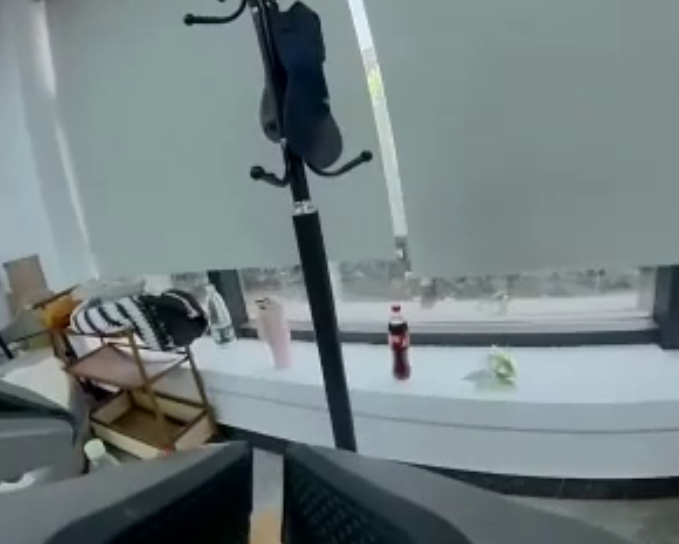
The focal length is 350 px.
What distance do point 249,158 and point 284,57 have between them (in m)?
0.745

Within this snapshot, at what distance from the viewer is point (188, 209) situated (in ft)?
4.542

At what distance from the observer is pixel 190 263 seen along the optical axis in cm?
147.6

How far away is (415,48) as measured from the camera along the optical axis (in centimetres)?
92.4

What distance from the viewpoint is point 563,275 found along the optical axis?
1.140 m

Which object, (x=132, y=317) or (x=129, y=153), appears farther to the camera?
(x=129, y=153)

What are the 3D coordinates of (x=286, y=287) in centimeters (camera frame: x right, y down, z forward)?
(-23.3, 6.8, 156.3)

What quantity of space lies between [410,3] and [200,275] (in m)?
1.302

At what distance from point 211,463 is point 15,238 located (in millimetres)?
2772

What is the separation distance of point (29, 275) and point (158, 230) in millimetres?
1285

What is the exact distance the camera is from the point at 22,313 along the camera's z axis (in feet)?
5.450

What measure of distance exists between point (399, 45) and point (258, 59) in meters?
0.470

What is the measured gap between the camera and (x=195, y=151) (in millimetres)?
1279

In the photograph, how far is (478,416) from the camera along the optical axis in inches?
37.87

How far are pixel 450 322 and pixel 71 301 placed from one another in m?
1.589

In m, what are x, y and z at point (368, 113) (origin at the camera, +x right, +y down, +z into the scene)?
(0.097, -0.474, 1.026)

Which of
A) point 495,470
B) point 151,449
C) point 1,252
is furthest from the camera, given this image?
point 1,252

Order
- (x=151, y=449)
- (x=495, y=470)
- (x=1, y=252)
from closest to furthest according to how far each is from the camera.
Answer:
(x=495, y=470)
(x=151, y=449)
(x=1, y=252)

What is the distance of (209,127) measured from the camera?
1.223 m

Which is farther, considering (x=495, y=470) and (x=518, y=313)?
(x=518, y=313)

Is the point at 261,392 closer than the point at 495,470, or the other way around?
the point at 495,470

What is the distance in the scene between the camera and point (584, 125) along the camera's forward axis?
0.832m

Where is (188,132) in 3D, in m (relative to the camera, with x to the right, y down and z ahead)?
(-0.583, -0.561, 1.263)
